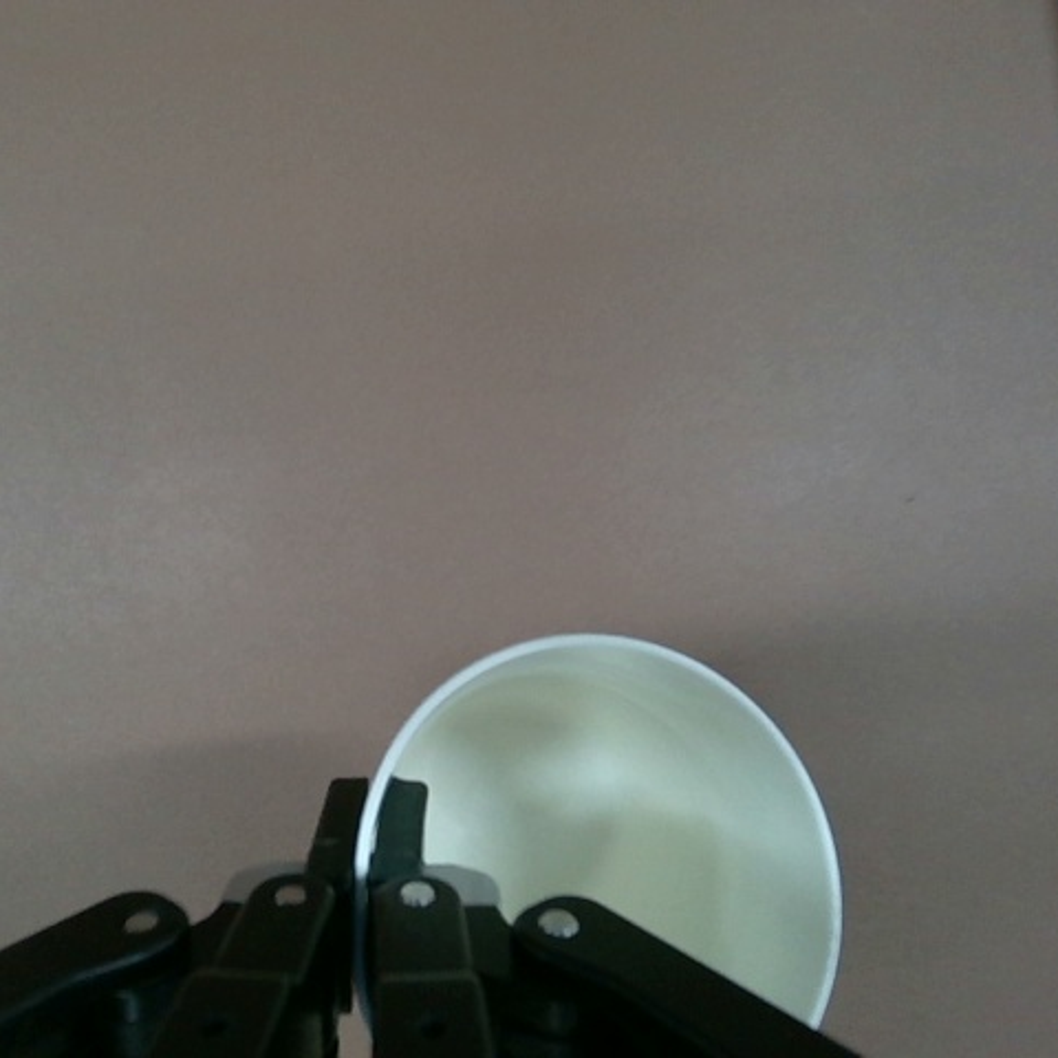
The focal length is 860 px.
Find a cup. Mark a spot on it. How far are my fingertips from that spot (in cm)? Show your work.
Where the fingertips would meet: at (374, 861), depth ≈ 16.4 cm
Cup: at (642, 836), depth ≈ 19.2 cm
Ahead = object depth − fingertip depth = 19.2 − 16.4 = 2.8 cm
Right of the fingertips ≈ 5.9 cm
Down from the fingertips ≈ 0.5 cm
Total distance = √(ahead² + right² + down²) = √(2.8² + 5.9² + 0.5²) = 6.5 cm
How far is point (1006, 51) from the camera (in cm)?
33.7
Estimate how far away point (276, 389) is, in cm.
31.4
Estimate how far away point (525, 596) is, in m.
0.312
